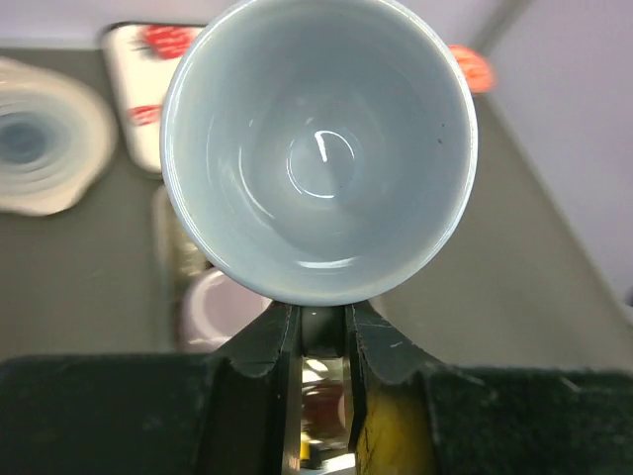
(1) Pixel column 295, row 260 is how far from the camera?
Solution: Roughly 5 in.
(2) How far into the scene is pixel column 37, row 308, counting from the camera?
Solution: Roughly 15 in.
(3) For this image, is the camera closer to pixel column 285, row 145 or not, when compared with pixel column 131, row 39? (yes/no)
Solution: Yes
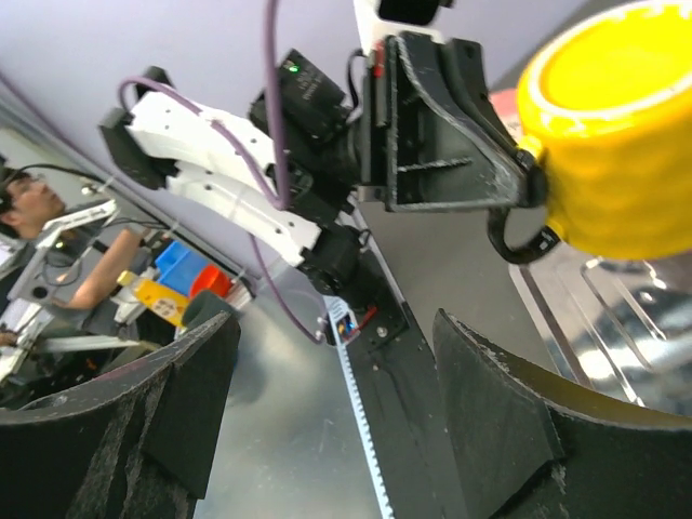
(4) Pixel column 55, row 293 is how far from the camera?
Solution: Roughly 29 in.
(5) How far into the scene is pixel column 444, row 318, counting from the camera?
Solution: Roughly 5 in.
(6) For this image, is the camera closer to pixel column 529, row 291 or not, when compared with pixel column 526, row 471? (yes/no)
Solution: No
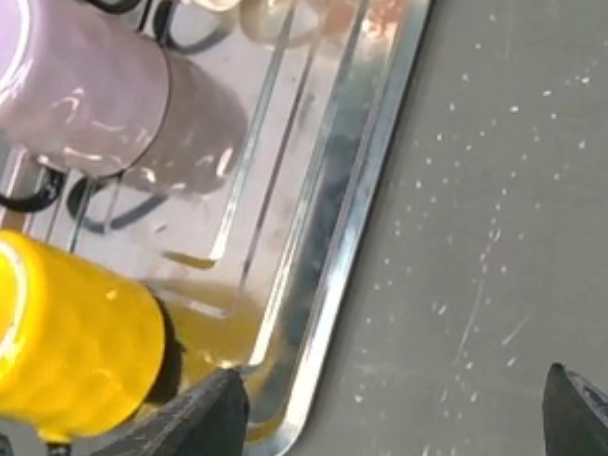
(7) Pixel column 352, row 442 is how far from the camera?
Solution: Roughly 14 in.
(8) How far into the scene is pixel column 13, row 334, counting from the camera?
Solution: Roughly 14 in.
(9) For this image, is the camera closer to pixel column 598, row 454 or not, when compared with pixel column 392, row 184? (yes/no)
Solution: Yes
